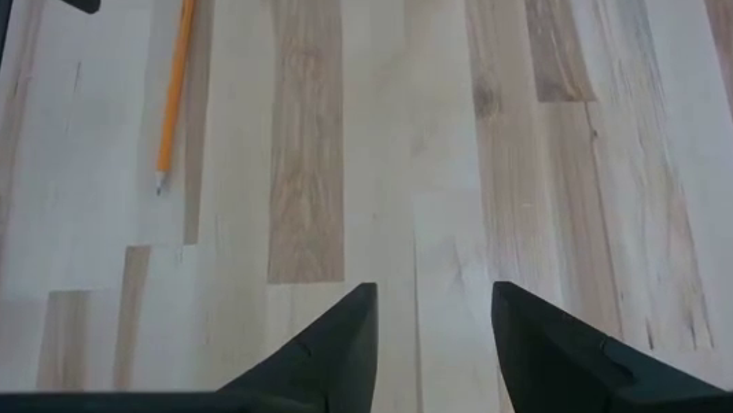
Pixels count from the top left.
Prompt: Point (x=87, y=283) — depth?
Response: Approx. 0.274 m

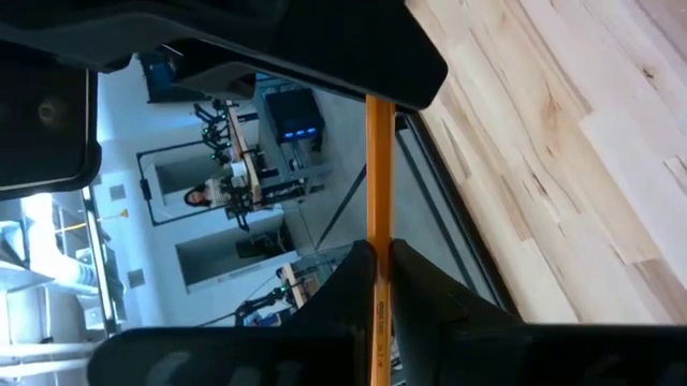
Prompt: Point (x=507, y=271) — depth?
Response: Approx. 0.510 m

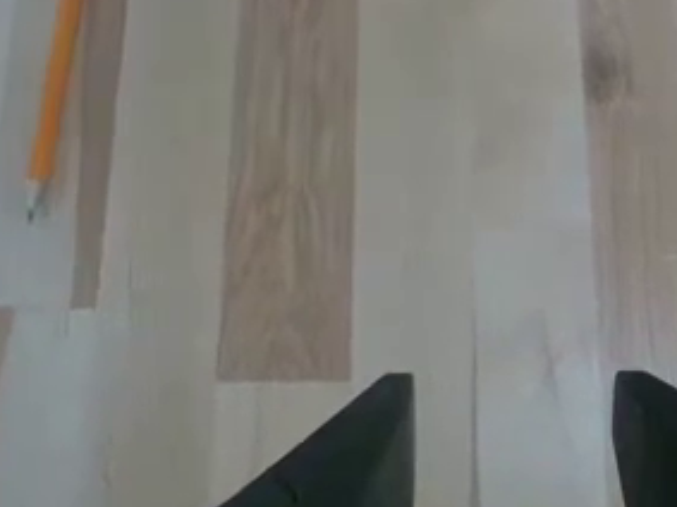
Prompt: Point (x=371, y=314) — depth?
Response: Approx. 0.274 m

